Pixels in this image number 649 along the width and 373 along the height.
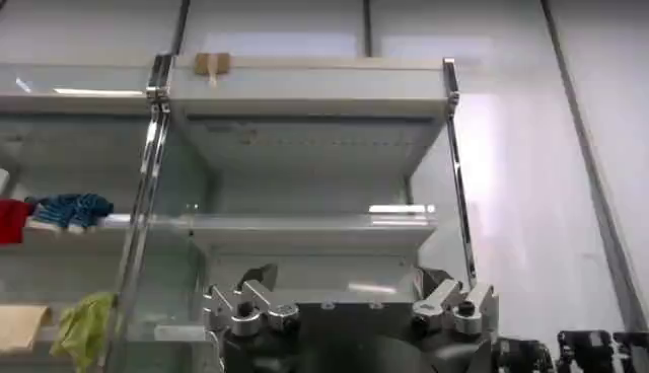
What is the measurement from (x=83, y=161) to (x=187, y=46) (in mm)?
1025

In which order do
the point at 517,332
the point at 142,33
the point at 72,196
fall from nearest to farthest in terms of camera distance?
the point at 72,196 → the point at 517,332 → the point at 142,33

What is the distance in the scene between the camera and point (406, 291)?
1.41 metres

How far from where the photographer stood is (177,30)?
212.2 cm

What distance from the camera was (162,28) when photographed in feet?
6.98

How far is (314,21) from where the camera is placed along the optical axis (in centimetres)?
220.4

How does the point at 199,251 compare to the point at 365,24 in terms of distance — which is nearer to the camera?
the point at 199,251

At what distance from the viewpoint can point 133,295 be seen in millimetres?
909

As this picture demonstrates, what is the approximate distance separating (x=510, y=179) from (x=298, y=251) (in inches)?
49.12

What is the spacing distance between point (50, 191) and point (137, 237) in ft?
3.13

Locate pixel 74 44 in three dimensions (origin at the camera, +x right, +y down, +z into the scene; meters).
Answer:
(-1.562, -0.913, 2.063)

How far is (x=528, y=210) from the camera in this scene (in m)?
1.79

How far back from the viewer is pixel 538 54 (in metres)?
2.15

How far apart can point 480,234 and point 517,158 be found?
53.1 cm

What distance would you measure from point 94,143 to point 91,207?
359mm

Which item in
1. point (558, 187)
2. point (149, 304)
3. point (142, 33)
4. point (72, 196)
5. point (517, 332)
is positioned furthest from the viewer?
point (142, 33)

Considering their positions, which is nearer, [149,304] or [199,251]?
[149,304]

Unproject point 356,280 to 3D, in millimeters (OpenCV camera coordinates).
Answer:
(131, 380, 1422)

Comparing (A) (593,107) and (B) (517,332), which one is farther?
(A) (593,107)

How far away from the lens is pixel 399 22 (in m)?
2.22

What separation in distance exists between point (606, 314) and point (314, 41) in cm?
220.3

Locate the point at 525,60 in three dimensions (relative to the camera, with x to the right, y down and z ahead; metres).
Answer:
(1.284, -0.838, 2.130)

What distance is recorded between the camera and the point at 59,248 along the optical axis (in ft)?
4.46
